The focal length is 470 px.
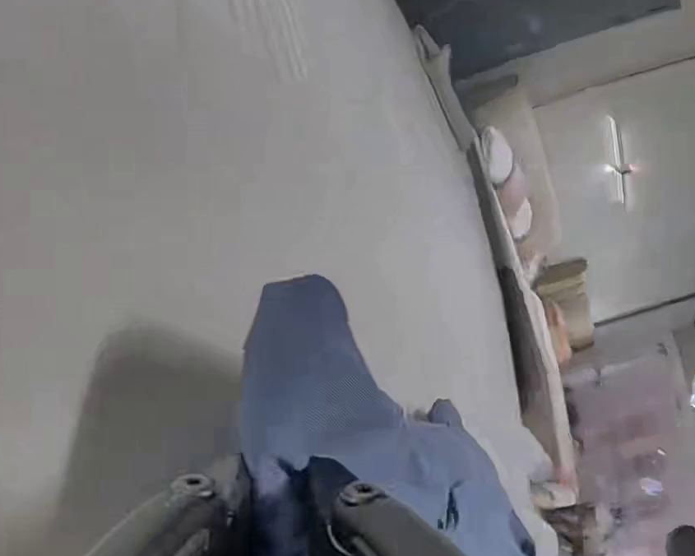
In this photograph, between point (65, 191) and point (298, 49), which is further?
point (298, 49)

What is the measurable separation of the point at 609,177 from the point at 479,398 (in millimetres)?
3852

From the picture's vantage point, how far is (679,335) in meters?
5.897

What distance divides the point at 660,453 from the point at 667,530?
4.102 ft

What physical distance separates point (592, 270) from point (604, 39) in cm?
269.0

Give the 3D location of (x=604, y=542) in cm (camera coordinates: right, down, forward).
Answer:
(437.6, 434.0, 628.0)

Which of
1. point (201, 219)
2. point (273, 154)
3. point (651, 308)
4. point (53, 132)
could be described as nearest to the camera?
point (53, 132)

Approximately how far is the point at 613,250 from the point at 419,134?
456.2 centimetres

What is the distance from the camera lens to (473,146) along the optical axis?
2.923 m

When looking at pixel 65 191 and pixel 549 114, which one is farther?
pixel 549 114

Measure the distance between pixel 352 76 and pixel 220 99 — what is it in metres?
0.306

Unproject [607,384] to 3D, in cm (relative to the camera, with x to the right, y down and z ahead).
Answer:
(419.2, 169.6, 671.4)

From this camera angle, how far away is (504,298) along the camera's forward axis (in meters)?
2.186

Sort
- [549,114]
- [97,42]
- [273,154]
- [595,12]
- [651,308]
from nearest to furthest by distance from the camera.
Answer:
[97,42] < [273,154] < [595,12] < [549,114] < [651,308]

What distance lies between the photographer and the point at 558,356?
5.411 m

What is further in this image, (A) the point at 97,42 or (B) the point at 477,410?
(B) the point at 477,410

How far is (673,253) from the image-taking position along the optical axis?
449.6 centimetres

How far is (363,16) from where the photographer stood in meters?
0.664

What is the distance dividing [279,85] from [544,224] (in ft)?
13.368

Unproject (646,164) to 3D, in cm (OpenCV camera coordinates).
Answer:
(266.3, -97.5, 355.7)

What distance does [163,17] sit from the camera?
195mm

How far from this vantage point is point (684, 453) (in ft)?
18.150

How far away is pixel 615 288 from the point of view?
16.338 feet
